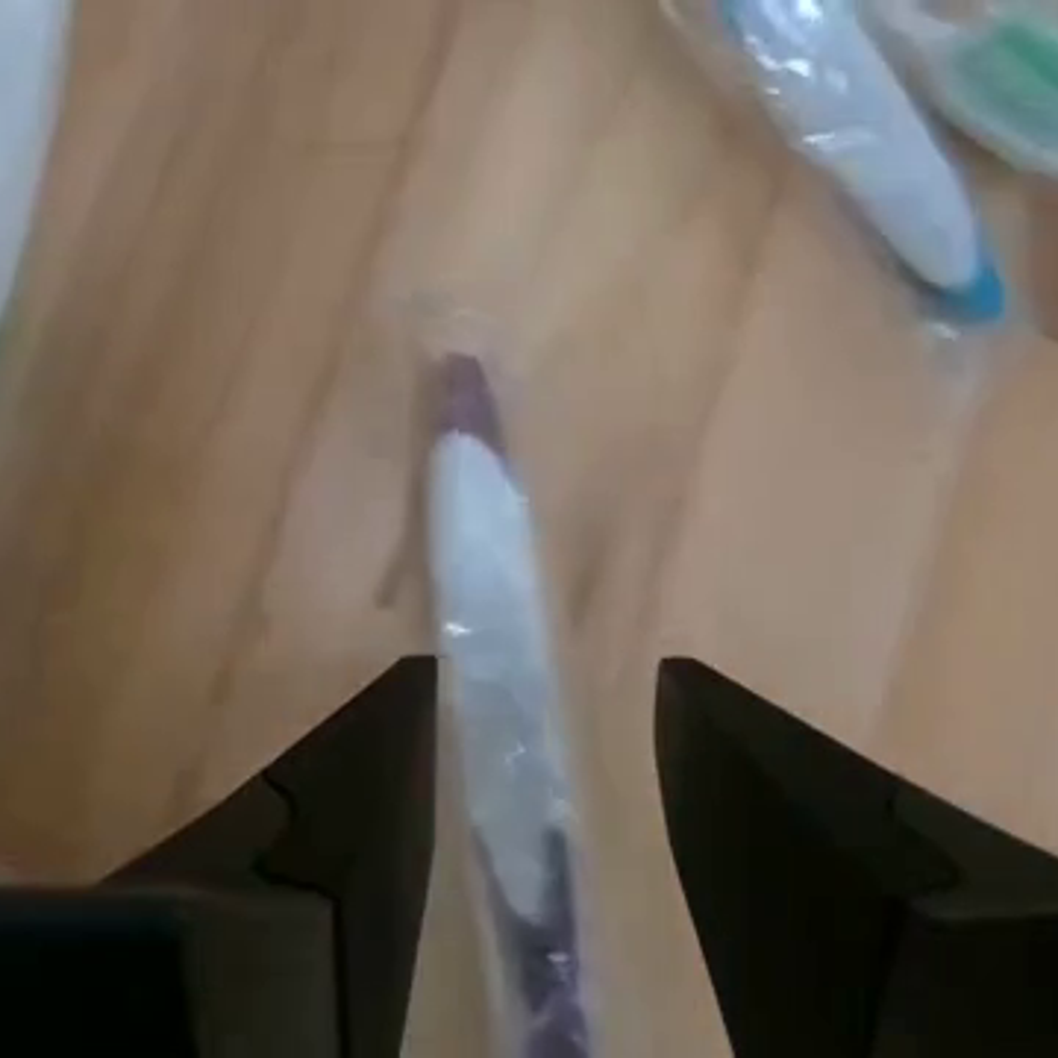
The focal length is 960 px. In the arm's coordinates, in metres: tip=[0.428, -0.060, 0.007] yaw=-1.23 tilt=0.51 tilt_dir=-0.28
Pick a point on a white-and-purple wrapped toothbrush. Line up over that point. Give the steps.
White-and-purple wrapped toothbrush: at (486, 592)
Going straight down, the gripper lands at: (507, 683)
Error right in the picture ≈ -0.002 m
Error up in the picture ≈ 0.011 m
Picture right, in the arm's axes = (cos(yaw), sin(yaw)) = (cos(-1.23), sin(-1.23)) = (0.334, -0.942)
Picture up, in the arm's axes = (-sin(yaw), cos(yaw)) = (0.942, 0.334)
Move = error right · picture right + error up · picture up = -0.002 · (0.334, -0.942) + 0.011 · (0.942, 0.334) = (0.010, 0.006) m
Target = tip + move = (0.428, -0.060) + (0.010, 0.006) = (0.438, -0.054) m
Distance to move = √(0.010² + 0.006²) = 0.012 m
Already lined up (within 0.02 m)? 0.012 < 0.02, so yes
